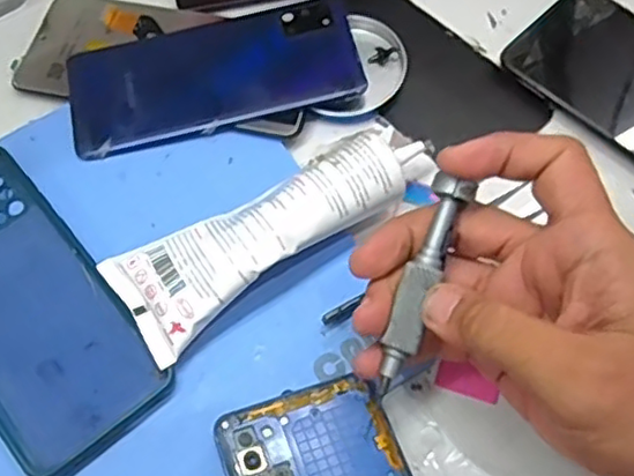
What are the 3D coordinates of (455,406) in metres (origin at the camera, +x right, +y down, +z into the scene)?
(0.061, 0.075, 0.322)

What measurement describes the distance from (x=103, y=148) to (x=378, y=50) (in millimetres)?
157

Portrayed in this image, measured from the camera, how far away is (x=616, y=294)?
0.252m

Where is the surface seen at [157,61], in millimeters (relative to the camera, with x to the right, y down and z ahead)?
(-87, -96, 392)

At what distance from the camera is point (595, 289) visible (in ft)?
0.839

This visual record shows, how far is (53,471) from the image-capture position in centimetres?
29.6

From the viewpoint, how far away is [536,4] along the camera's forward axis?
0.422 meters

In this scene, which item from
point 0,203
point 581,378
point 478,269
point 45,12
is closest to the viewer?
point 581,378

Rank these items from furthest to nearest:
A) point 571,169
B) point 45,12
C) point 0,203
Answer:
point 45,12, point 0,203, point 571,169

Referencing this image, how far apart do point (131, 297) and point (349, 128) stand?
0.491ft

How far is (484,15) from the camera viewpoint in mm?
423

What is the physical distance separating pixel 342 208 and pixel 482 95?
0.124 meters

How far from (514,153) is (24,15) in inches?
11.72

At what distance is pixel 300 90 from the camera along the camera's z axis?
0.378 metres

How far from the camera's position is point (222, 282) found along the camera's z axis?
0.308 meters

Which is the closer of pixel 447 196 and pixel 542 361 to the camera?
pixel 542 361

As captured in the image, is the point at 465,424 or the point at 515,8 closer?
the point at 465,424

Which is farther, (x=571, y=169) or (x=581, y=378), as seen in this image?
(x=571, y=169)

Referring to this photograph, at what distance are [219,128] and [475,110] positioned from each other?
0.442 feet

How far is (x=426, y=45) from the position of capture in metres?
0.407

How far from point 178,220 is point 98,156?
56mm

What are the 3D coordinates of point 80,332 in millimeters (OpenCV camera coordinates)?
(-110, 44, 326)

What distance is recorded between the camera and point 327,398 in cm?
30.7
